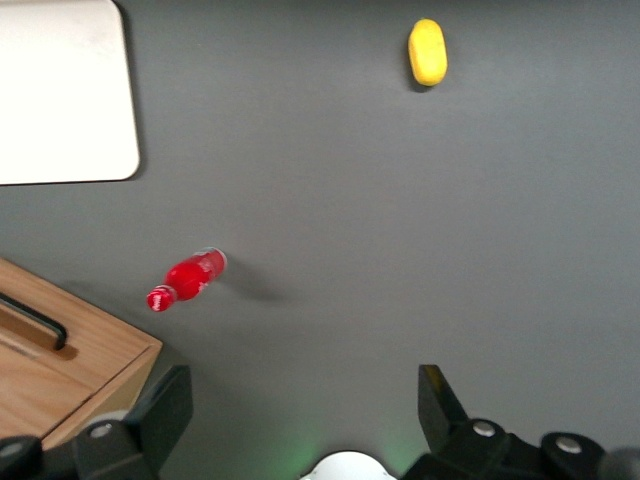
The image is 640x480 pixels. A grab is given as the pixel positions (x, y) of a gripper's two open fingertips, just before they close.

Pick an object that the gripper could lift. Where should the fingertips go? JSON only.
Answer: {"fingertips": [[401, 58], [448, 50]]}

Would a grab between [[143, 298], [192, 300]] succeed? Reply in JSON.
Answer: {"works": true}

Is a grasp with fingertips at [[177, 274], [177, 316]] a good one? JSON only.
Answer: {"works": true}

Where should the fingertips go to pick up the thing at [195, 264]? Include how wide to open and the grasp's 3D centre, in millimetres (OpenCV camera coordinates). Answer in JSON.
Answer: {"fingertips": [[140, 283], [192, 306]], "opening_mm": 72, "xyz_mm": [-203, 70, 494]}

